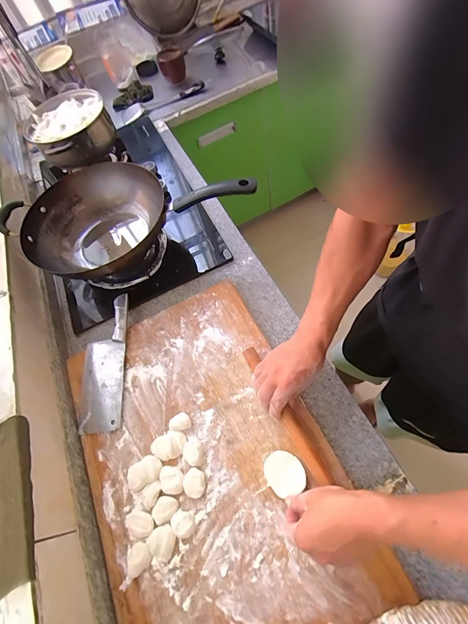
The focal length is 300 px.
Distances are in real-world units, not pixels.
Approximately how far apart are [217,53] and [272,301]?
3.569 feet

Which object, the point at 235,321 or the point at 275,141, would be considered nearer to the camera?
the point at 235,321

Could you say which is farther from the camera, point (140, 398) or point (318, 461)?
point (140, 398)

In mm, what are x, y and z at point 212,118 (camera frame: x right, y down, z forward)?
(-81, -727, 1123)

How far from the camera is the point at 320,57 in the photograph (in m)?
1.19

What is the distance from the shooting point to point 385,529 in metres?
0.32

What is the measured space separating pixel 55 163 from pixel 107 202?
250 mm

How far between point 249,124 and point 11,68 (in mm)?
930

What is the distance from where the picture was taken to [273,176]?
151.3 cm

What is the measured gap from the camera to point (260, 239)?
72.64 inches

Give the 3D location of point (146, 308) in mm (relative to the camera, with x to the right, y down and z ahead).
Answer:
(-204, -9, 695)

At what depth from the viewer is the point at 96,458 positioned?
21.02 inches

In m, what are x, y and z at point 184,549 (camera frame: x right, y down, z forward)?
(-0.075, 0.359, 0.451)

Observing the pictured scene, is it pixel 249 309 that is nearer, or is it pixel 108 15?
pixel 249 309

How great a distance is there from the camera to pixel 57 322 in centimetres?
70.0

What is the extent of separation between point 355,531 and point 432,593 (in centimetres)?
21.0

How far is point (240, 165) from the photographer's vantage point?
138.1 centimetres

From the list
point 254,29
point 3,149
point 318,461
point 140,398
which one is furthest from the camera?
point 254,29

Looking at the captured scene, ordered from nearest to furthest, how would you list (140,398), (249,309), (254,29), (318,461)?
(318,461), (140,398), (249,309), (254,29)

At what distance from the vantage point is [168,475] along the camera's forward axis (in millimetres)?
493

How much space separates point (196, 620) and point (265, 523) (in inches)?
5.95

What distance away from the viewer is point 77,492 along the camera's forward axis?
49.7 centimetres

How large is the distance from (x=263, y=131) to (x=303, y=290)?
3.250ft
